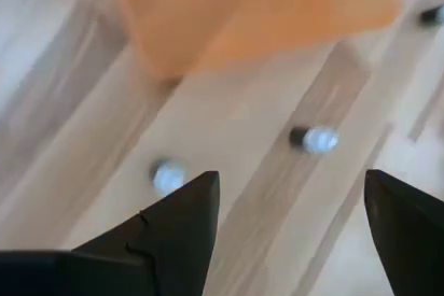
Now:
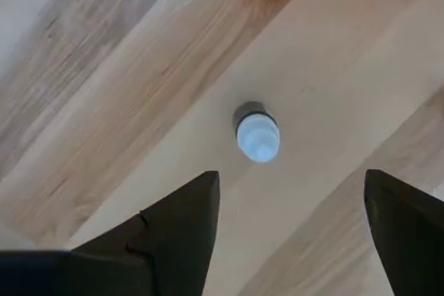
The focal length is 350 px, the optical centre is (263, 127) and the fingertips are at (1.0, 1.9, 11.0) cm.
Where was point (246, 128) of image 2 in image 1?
[159, 178]
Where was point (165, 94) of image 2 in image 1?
[95, 165]
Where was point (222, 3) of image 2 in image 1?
[127, 102]
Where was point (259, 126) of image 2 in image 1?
[168, 175]
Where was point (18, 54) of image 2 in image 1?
out of view
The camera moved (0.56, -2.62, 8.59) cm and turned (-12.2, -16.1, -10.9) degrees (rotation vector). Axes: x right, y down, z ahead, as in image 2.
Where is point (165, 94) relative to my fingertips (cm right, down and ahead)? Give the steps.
Match in image 1: (95, 165)
Lens distortion: small
Corrected for the turn = (95, 165) rotated by (12.2, 16.1, 10.9) degrees = (206, 69)
Shift in x = 206 - 165 = 41 px
Pixels from centre = 206 - 263 = -57 px
Depth = (focal length * move right - pixels from centre * move ahead) / shift = (350 * 0.56 - (-57) * 8.59) / 41 = (196 - (-489.63)) / 41 = 685.63 / 41 = 16.7 cm
Right of the camera = (x - centre x) * depth / focal length = (165 - 263) * 16.7 / 350 = -4.7 cm
Down from the camera = (y - centre y) * depth / focal length = (94 - 127) * 16.7 / 350 = -1.6 cm
From the fingertips = (right, down, depth) - fingertips = (-4.7, -1.6, 16.7) - (1.0, 1.9, 11.0) = (-5.7, -3.5, 5.7) cm
Between the fingers? no
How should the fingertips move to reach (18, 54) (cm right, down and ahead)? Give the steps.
Match in image 1: out of view, so can't triangulate
Estimated depth: about 15.8 cm
Right of the camera = (x - centre x) * depth / focal length = (18 - 263) * 15.8 / 350 = -11.1 cm
Down from the camera = (y - centre y) * depth / focal length = (54 - 127) * 15.8 / 350 = -3.3 cm
From the fingertips = (right, down, depth) - fingertips = (-11.1, -3.3, 15.8) - (1.0, 1.9, 11.0) = (-12.1, -5.2, 4.8) cm
Between the fingers? no
